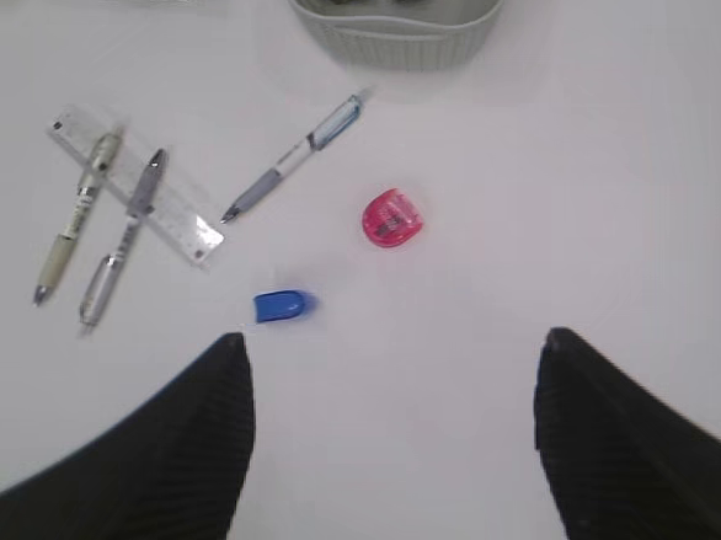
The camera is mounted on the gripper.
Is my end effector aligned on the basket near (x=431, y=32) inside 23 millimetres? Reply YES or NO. NO
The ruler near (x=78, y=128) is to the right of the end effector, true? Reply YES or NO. NO
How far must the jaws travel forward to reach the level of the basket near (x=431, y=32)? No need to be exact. 30 centimetres
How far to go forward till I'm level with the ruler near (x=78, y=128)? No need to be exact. 37 centimetres
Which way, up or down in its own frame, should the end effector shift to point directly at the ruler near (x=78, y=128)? down
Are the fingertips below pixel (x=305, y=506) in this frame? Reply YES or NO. NO
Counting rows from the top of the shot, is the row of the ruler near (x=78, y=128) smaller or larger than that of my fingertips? smaller
